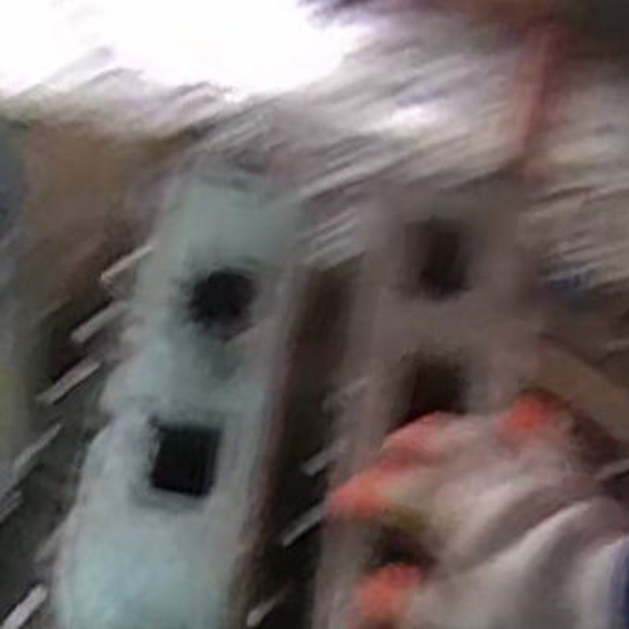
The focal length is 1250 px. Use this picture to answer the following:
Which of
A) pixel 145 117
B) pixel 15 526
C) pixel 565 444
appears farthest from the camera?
pixel 145 117

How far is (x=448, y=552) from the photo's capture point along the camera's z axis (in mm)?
589

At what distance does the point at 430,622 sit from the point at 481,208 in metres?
1.263

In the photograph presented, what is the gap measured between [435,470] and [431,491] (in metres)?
0.012

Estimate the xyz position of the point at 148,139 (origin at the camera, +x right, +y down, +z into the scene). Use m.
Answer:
(-0.229, -0.241, 1.737)

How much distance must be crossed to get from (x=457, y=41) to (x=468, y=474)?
1.398 meters

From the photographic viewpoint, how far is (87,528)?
632mm

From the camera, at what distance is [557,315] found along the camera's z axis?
172.8 cm

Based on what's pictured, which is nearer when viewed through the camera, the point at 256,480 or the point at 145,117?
the point at 256,480

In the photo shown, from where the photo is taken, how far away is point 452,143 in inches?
71.45

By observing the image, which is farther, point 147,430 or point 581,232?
point 581,232

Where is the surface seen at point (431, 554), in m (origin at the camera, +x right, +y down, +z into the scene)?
(0.056, 0.113, 0.590)

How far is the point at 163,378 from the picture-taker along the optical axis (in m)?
0.724

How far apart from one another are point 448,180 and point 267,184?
281mm

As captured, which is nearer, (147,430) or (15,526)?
(147,430)

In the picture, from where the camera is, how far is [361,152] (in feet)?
5.735

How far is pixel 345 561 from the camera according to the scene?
59.6cm

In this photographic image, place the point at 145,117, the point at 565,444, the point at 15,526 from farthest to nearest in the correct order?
the point at 145,117
the point at 15,526
the point at 565,444

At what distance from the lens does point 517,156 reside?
1.861 metres

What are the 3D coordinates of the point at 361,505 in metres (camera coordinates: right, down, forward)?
(0.023, 0.093, 0.609)

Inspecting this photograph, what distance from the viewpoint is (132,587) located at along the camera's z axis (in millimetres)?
633

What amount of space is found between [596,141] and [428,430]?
4.485ft

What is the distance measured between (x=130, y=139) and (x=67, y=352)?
0.874 m
